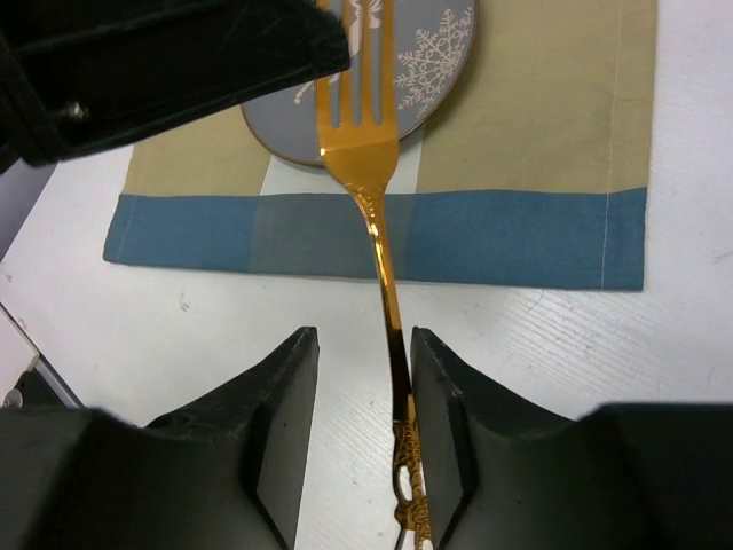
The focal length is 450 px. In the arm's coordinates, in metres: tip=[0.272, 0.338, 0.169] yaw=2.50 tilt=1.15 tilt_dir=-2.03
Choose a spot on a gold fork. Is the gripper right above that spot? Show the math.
Gold fork: at (360, 155)
Where the gripper would land: (464, 364)
Error right in the picture ≈ 0.009 m, after correcting for the viewing angle (in raw pixels, the point is left of the landing spot)
Error up in the picture ≈ 0.053 m
Picture right, in the arm's axes = (cos(yaw), sin(yaw)) = (cos(2.50), sin(2.50)) = (-0.801, 0.598)
Picture up, in the arm's axes = (-sin(yaw), cos(yaw)) = (-0.598, -0.801)
Move = error right × picture right + error up × picture up = 0.009 × (-0.801, 0.598) + 0.053 × (-0.598, -0.801) = (-0.039, -0.037) m
Goal = tip + move = (0.272, 0.338) + (-0.039, -0.037) = (0.233, 0.301) m
Distance to move = √((-0.039)² + (-0.037)²) = 0.054 m
Lined up (within 0.02 m)? 0.054 ≥ 0.02, so no
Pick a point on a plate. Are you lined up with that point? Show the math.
Plate: at (433, 29)
Where the gripper would land: (464, 364)
Error right in the picture ≈ -0.004 m
Error up in the picture ≈ 0.256 m
Picture right, in the arm's axes = (cos(yaw), sin(yaw)) = (cos(2.50), sin(2.50)) = (-0.801, 0.598)
Picture up, in the arm's axes = (-sin(yaw), cos(yaw)) = (-0.598, -0.801)
Move = error right × picture right + error up × picture up = -0.004 × (-0.801, 0.598) + 0.256 × (-0.598, -0.801) = (-0.150, -0.207) m
Goal = tip + move = (0.272, 0.338) + (-0.150, -0.207) = (0.122, 0.131) m
Distance to move = √((-0.150)² + (-0.207)²) = 0.256 m
Lined up (within 0.02 m)? 0.256 ≥ 0.02, so no
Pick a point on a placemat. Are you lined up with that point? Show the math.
Placemat: at (518, 188)
Where the gripper would land: (464, 364)
Error right in the picture ≈ 0.044 m
Error up in the picture ≈ 0.113 m
Picture right, in the arm's axes = (cos(yaw), sin(yaw)) = (cos(2.50), sin(2.50)) = (-0.801, 0.598)
Picture up, in the arm's axes = (-sin(yaw), cos(yaw)) = (-0.598, -0.801)
Move = error right × picture right + error up × picture up = 0.044 × (-0.801, 0.598) + 0.113 × (-0.598, -0.801) = (-0.103, -0.064) m
Goal = tip + move = (0.272, 0.338) + (-0.103, -0.064) = (0.169, 0.274) m
Distance to move = √((-0.103)² + (-0.064)²) = 0.121 m
Lined up (within 0.02 m)? 0.121 ≥ 0.02, so no
